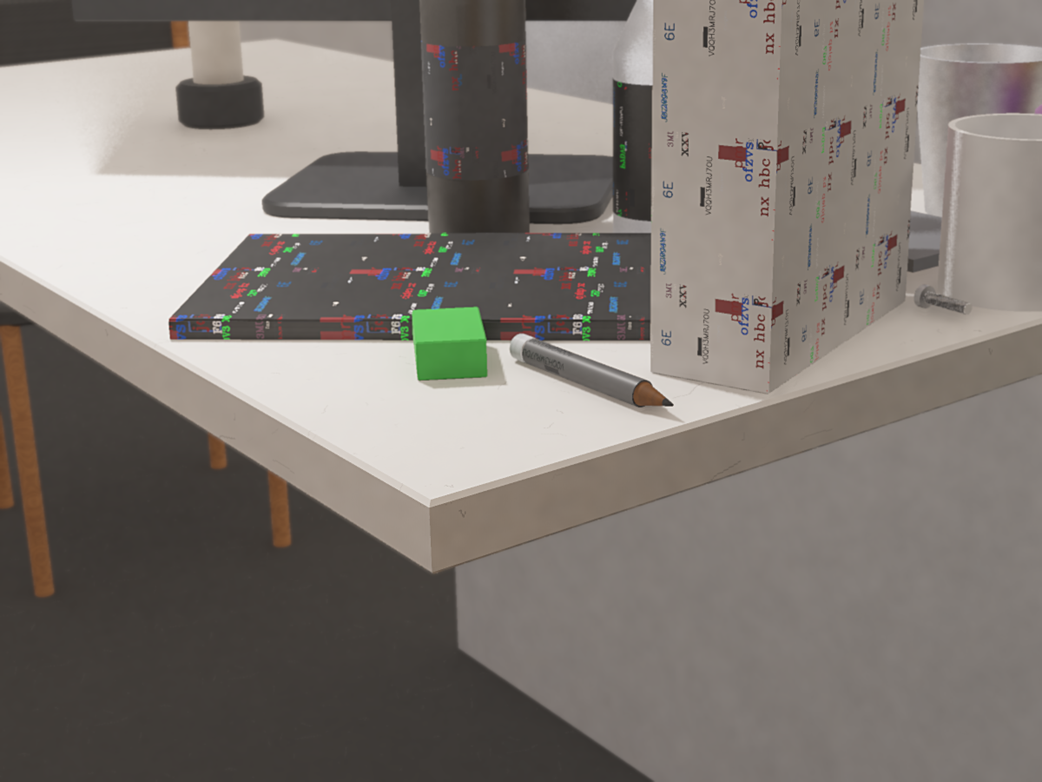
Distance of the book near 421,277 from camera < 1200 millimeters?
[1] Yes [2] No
1
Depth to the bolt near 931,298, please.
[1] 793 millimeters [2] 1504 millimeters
1
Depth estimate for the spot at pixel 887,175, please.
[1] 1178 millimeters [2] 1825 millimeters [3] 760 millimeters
3
